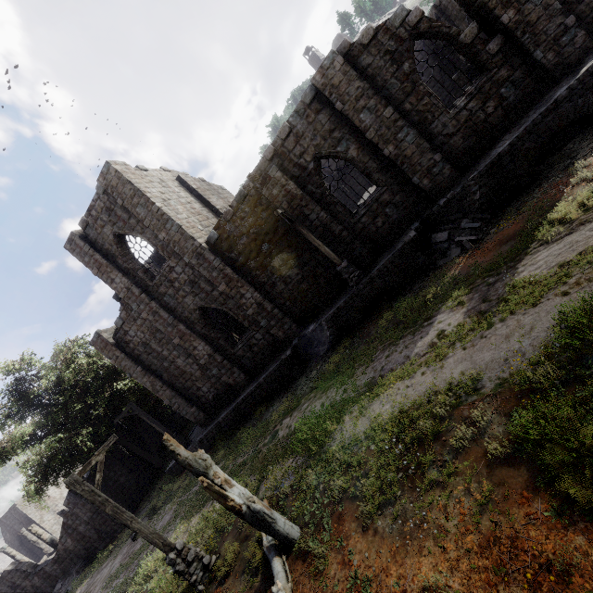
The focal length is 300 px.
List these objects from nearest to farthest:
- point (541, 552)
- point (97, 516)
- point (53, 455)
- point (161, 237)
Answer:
point (541, 552), point (161, 237), point (53, 455), point (97, 516)

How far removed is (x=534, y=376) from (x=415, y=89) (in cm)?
1142

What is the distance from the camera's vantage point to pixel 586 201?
7.05 m

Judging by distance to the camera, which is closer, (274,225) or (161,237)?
(274,225)

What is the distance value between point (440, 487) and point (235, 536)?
22.8 feet

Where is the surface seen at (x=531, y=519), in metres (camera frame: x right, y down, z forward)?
(3.01, 2.86, 3.80)

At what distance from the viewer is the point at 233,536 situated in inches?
355

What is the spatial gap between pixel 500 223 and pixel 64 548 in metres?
34.4

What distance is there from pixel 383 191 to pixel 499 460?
11.0 metres

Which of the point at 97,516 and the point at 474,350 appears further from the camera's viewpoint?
the point at 97,516

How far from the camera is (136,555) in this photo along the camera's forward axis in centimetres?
1436

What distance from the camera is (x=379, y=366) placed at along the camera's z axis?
9.36 m

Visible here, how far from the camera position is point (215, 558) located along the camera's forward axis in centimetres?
865

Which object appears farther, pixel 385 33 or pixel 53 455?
pixel 53 455

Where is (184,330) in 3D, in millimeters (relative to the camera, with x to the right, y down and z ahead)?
(-6443, 1952, 17109)

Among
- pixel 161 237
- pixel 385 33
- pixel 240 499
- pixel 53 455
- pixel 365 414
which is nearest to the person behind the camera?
pixel 240 499

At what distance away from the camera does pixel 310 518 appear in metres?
6.95

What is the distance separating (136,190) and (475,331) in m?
15.6

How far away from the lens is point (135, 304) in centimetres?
1703

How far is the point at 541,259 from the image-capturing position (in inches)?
275

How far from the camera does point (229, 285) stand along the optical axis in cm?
1564

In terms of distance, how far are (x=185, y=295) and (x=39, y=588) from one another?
27630 millimetres

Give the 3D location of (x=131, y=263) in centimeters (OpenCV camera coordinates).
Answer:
(-930, -185, 1667)
